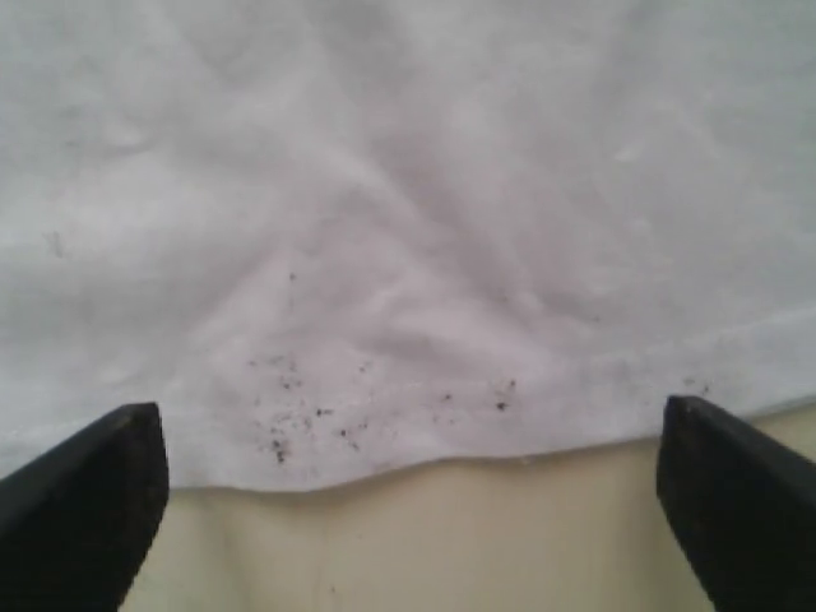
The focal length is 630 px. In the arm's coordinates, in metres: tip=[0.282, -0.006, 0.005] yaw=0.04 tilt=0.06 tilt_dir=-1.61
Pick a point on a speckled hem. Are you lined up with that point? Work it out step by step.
Speckled hem: pixel (384, 446)
Spot straight below the gripper: (413, 396)
Offset right in the image: about -0.006 m
Offset up in the image: about -0.011 m
Image right, in the arm's axes = (cos(yaw), sin(yaw)) = (cos(0.04), sin(0.04)) = (0.999, 0.040)
Image up, in the arm's axes = (-sin(yaw), cos(yaw)) = (-0.040, 0.999)
Move = offset right * image right + offset up * image up = -0.006 * (0.999, 0.040) + (-0.011) * (-0.040, 0.999) = (-0.006, -0.011) m
New position = tip + move = (0.282, -0.006) + (-0.006, -0.011) = (0.276, -0.017) m
Length of the move = sqrt((-0.006)^2 + (-0.011)^2) = 0.013 m
Lined up (within 0.02 m)? 0.013 < 0.02, so yes
